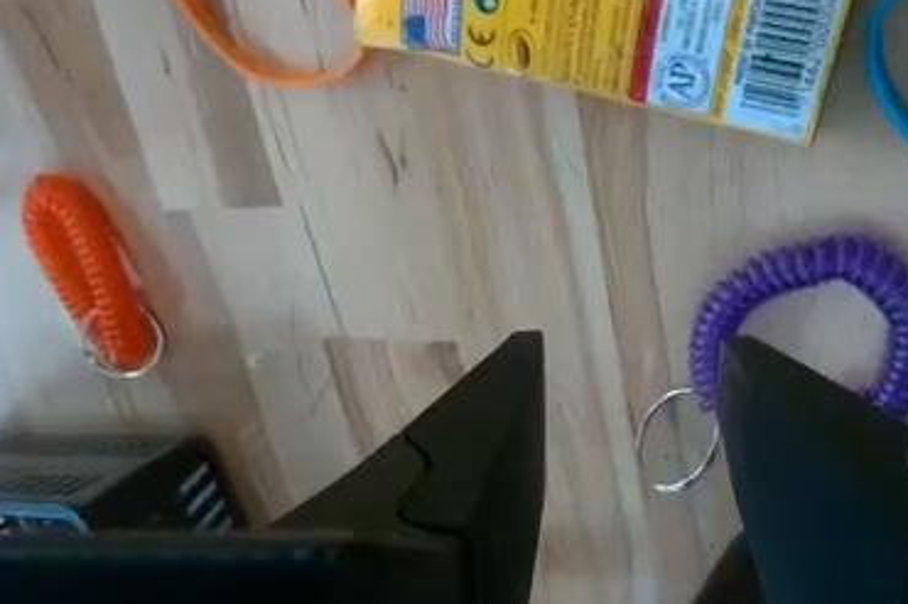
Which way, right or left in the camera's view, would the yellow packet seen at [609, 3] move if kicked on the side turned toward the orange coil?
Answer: right
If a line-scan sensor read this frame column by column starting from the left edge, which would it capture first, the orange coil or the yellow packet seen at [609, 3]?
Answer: the orange coil
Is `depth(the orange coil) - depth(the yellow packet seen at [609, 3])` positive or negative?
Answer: positive
